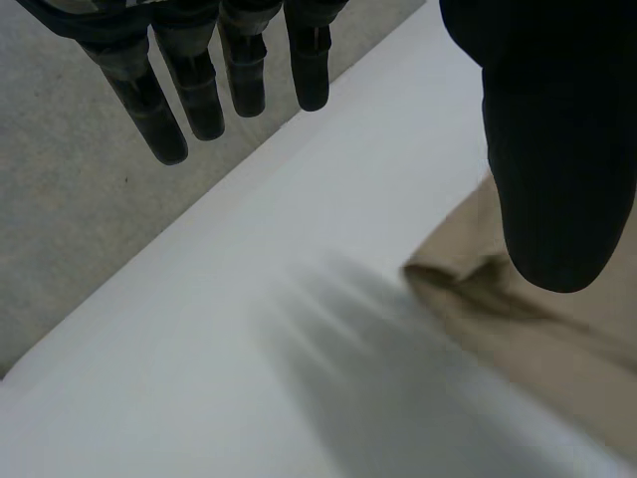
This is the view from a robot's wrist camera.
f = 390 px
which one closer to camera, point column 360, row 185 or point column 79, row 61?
point column 360, row 185
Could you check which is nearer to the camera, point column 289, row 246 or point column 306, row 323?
point column 306, row 323
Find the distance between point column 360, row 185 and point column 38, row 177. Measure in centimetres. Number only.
48
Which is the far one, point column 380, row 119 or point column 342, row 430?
point column 380, row 119
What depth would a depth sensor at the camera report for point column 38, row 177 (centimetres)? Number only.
57
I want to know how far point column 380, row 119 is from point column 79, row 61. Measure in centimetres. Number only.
44
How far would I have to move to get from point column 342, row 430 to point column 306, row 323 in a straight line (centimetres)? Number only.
10
